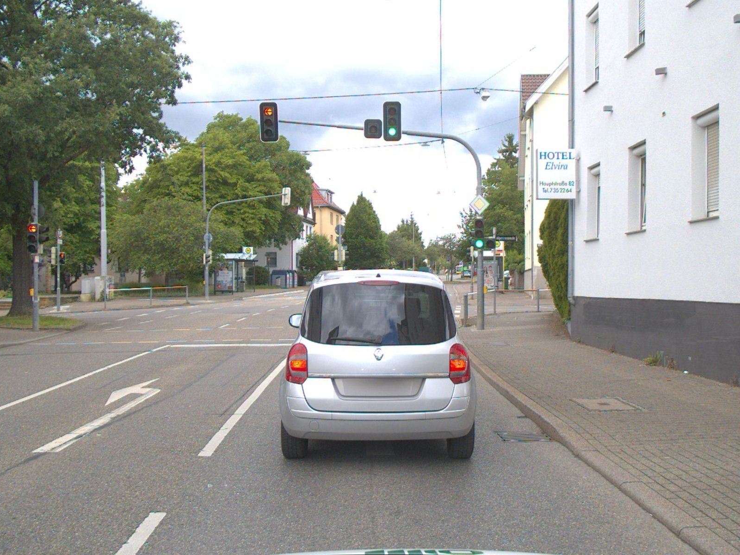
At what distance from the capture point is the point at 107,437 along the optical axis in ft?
23.9

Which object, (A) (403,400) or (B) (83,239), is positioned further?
(B) (83,239)

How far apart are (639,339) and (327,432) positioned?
8.24 m

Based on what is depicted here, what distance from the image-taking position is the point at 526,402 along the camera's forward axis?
28.7ft

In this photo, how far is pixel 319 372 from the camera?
19.2 feet

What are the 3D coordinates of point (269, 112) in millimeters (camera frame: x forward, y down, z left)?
(20813, -4377, 2791)

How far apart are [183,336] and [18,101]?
770 centimetres

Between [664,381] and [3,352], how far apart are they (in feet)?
45.3

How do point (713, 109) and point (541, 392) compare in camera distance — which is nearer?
point (541, 392)

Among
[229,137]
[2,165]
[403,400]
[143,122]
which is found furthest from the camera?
[229,137]

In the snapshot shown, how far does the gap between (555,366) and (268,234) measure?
5445 centimetres

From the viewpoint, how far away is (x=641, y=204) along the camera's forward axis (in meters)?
12.9

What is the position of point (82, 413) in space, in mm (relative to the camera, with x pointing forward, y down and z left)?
(8660, 1490, 3301)

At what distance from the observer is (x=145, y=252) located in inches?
1933

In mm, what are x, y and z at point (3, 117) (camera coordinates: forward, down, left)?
(19870, -4029, 9677)

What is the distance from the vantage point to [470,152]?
68.7ft

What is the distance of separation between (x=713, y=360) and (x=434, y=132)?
488 inches

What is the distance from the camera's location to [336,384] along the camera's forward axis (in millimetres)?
5837

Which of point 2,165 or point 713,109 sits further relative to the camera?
point 2,165

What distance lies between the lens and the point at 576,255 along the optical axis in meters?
15.9

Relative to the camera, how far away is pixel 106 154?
26519 mm

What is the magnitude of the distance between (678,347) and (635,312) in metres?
1.60

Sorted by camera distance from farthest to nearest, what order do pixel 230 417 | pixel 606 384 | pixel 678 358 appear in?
pixel 678 358 > pixel 606 384 > pixel 230 417
